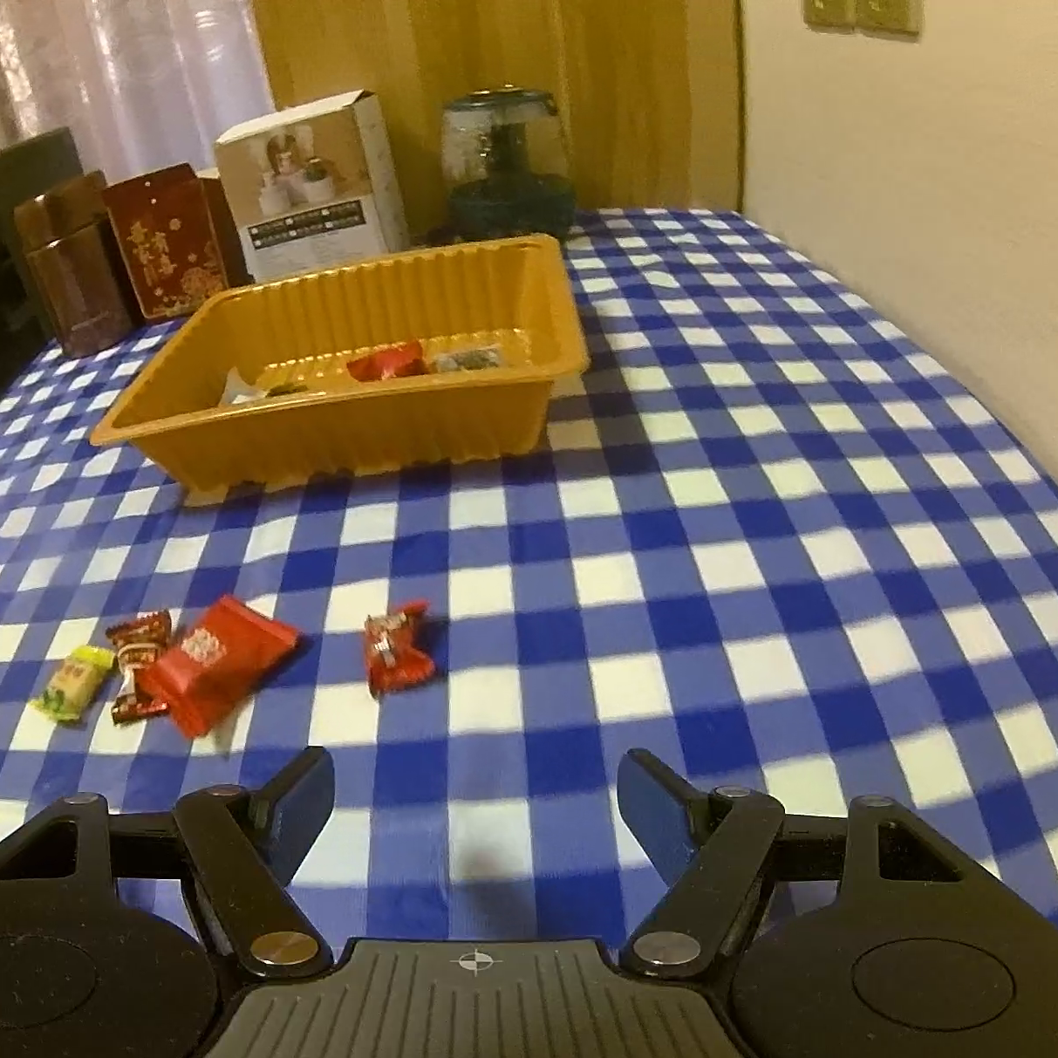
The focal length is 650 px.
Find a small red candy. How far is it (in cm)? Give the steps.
Location: (399, 657)
Endpoints: (392, 609), (404, 690)
Apparent size = √((404 − 392)² + (690 − 609)²) = 82 px
Actual size ≈ 3.2 cm
Depth = focal length × actual size ÷ apparent size = 650 × 3.2 ÷ 82 = 25.4 cm
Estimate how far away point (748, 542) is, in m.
0.278
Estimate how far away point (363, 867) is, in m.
0.204
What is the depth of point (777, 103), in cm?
46.2
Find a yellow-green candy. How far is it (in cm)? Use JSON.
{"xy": [73, 685], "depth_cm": 26.2}
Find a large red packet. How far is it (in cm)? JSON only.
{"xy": [217, 665], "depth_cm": 24.7}
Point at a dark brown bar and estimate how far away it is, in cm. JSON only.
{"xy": [139, 665], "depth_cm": 26.2}
